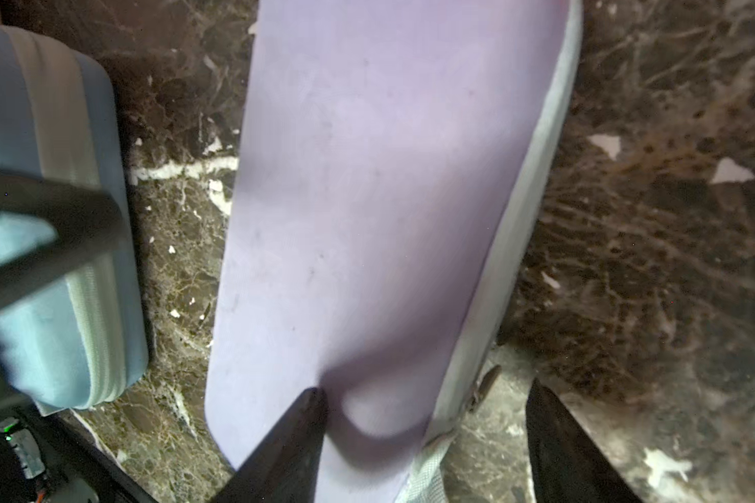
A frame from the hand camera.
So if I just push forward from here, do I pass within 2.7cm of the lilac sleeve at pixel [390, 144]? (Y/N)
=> N.
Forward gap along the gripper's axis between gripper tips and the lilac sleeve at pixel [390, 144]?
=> 1.6cm.
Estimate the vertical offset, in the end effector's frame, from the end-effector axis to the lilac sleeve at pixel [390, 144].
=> Up: 6.4cm.
